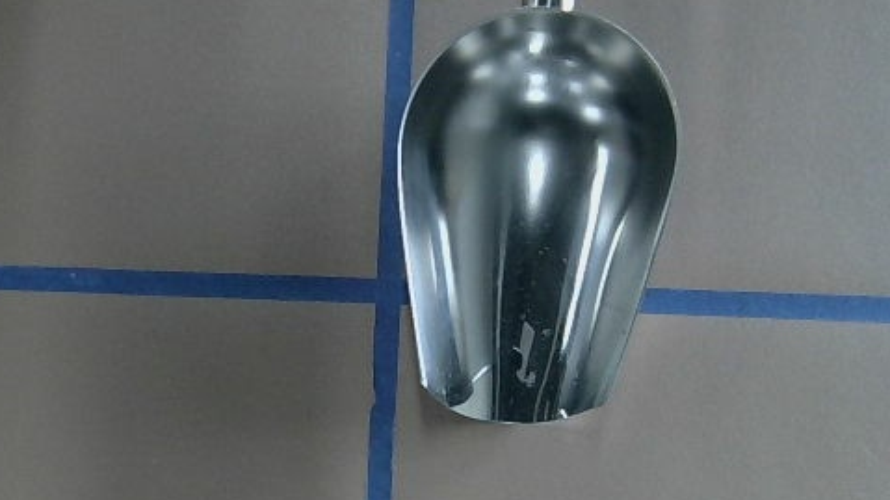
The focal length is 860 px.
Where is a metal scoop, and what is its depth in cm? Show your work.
Pixel: (534, 238)
Opposite edges: (398, 162), (675, 162)
Size in the image = 675 - 398 = 277 px
Real size ~ 9.6 cm
Depth = focal length * real size / size in the image = 860 * 9.6 / 277 = 29.8 cm
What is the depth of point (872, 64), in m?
0.338
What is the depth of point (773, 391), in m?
0.335
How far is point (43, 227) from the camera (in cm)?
34.8
